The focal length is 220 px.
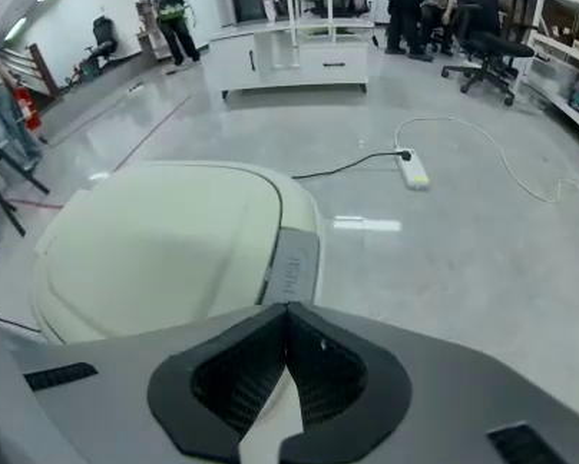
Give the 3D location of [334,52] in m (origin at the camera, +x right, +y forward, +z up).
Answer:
(0.263, 0.969, 1.012)

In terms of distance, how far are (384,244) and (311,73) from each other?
110.2 centimetres

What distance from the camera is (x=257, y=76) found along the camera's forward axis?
1.125m

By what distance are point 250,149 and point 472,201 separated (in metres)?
0.906

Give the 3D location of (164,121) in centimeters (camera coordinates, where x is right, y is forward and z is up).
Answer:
(-86.8, 123.9, 74.2)

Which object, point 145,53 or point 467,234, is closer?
point 467,234

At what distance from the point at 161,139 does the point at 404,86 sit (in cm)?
164.5

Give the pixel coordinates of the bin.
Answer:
(169, 244)

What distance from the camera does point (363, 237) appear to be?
60.7cm

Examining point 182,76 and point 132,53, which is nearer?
point 182,76

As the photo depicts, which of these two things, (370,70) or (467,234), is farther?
(370,70)

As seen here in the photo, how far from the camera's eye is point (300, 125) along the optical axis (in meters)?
0.985

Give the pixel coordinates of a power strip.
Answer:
[416, 169]

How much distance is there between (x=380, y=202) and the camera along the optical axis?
0.668m

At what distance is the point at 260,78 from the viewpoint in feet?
3.707

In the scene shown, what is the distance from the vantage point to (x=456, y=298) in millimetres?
472

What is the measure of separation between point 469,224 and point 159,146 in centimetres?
144.3

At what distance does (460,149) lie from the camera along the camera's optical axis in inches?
30.68

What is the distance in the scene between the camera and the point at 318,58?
100.8 cm
